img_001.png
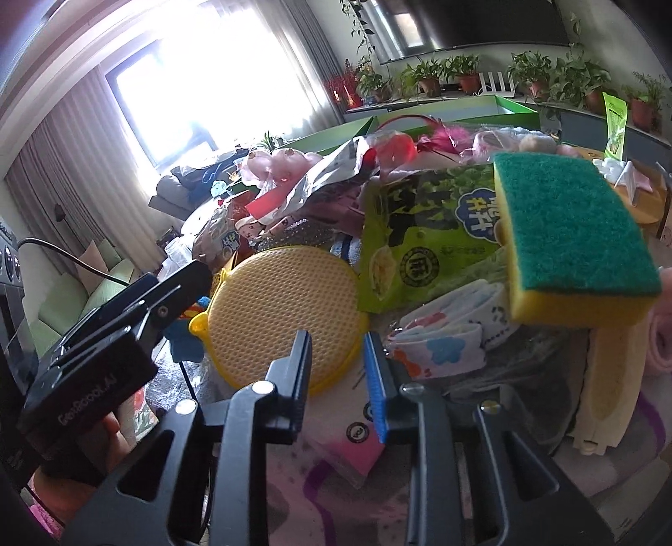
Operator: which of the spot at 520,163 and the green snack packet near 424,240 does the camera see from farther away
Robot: the green snack packet near 424,240
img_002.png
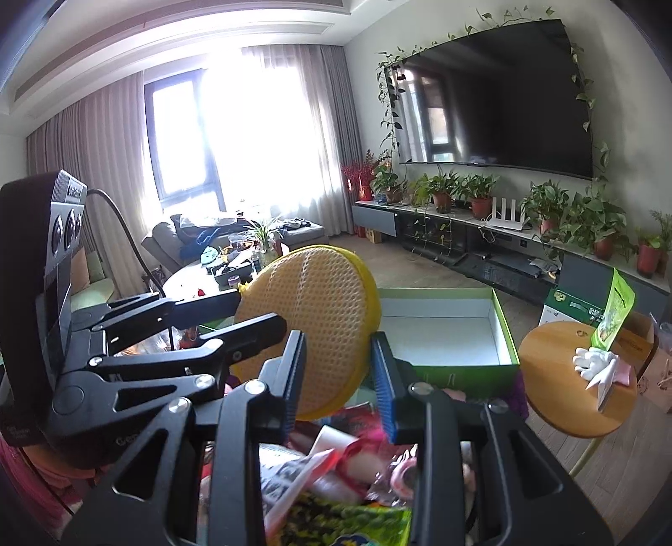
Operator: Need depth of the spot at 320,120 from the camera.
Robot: approx. 2.440 metres
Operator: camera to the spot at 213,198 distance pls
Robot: approx. 2.357 metres
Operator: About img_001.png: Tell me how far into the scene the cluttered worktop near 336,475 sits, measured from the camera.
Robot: approx. 0.115 metres
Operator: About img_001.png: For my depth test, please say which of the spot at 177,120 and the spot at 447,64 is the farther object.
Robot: the spot at 177,120
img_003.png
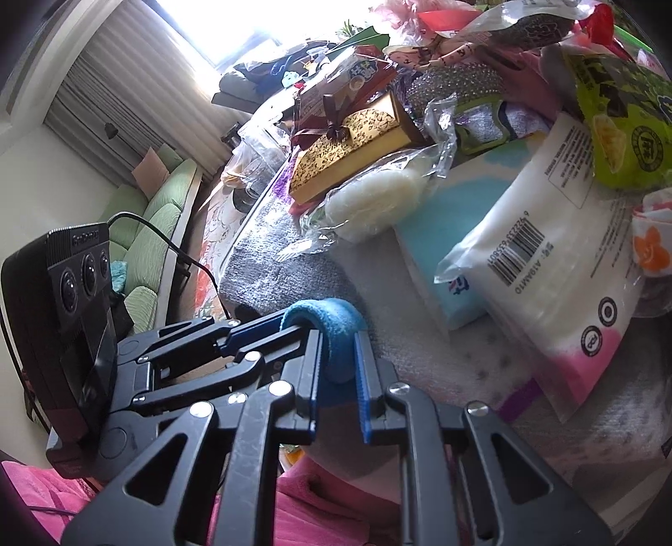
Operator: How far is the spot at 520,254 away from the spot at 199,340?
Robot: approx. 0.163 metres
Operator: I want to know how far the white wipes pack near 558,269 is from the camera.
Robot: approx. 0.073 metres
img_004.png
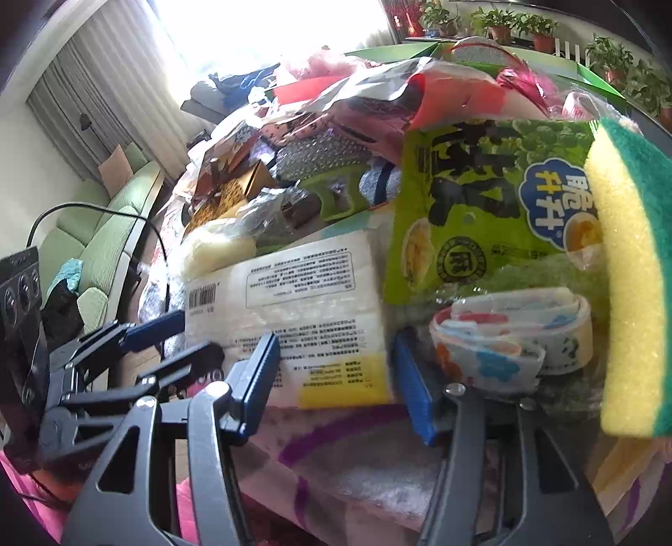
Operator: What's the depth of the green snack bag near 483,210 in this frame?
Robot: approx. 0.090 metres
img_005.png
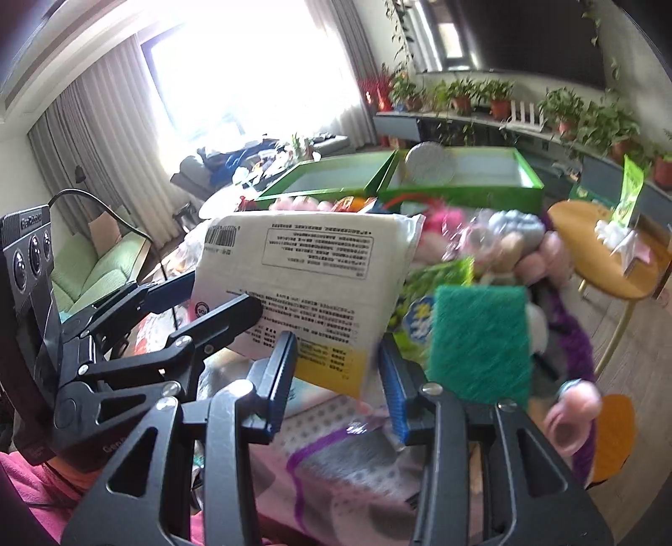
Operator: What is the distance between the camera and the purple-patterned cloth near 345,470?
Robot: approx. 0.178 metres
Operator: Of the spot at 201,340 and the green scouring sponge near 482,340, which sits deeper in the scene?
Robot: the green scouring sponge near 482,340
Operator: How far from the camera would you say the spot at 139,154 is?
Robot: approx. 1.765 metres
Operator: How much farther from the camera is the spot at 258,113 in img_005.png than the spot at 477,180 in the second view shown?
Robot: 0.867 metres
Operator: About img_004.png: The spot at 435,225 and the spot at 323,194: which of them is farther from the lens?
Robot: the spot at 323,194
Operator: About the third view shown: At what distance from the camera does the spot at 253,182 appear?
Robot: approx. 0.624 metres
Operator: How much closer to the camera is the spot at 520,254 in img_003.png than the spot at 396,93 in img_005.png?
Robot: 1.723 metres
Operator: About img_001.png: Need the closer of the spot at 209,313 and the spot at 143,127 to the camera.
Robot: the spot at 209,313
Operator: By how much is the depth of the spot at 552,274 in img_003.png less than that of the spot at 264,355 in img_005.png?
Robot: 0.056 metres
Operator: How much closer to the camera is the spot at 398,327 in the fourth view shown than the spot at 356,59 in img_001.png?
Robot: 1.712 metres
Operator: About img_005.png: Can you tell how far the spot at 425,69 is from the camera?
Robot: approx. 1.573 metres
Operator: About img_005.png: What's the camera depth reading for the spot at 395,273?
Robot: approx. 0.112 metres
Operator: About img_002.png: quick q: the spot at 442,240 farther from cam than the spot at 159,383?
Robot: yes
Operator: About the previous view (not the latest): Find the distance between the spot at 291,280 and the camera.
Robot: approx. 0.127 metres
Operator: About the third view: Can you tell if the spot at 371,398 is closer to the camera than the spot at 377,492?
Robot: yes
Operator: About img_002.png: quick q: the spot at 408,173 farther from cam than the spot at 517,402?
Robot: yes
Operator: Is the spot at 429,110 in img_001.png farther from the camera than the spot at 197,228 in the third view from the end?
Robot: no
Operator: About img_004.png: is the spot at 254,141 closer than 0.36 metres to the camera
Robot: yes
